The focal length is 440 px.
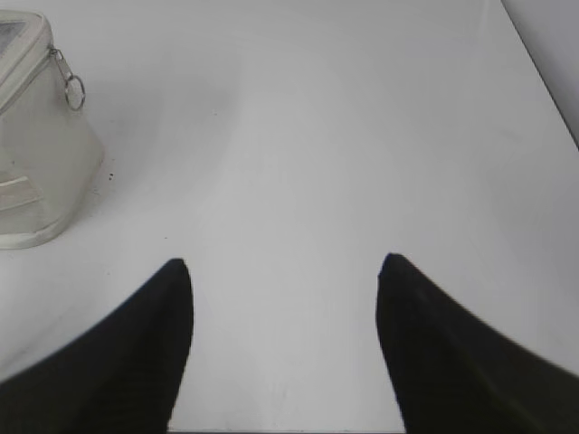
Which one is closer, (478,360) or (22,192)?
(478,360)

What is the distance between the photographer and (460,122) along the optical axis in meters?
0.478

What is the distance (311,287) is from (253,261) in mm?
54

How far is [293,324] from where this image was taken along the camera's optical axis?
1.137 ft

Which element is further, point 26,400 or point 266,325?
point 266,325

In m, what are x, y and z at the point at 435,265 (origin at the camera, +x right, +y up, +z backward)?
(0.122, -0.055, -0.378)

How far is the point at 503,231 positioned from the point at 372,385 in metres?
0.186

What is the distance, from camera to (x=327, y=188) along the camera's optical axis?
0.424 metres

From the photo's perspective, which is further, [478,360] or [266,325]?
[266,325]

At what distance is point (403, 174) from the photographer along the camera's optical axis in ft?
1.425

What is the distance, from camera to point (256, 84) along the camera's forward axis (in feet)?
1.668

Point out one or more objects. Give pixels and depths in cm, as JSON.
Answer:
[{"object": "bag", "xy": [41, 163], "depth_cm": 32.2}]

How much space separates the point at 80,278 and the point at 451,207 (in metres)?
0.330

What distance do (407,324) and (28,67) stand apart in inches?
11.80

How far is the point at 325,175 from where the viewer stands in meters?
0.433

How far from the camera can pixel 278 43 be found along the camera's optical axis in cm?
55.3

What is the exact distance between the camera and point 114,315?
8.9 centimetres

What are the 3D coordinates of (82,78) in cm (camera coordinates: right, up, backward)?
(-23.8, 13.9, -50.9)
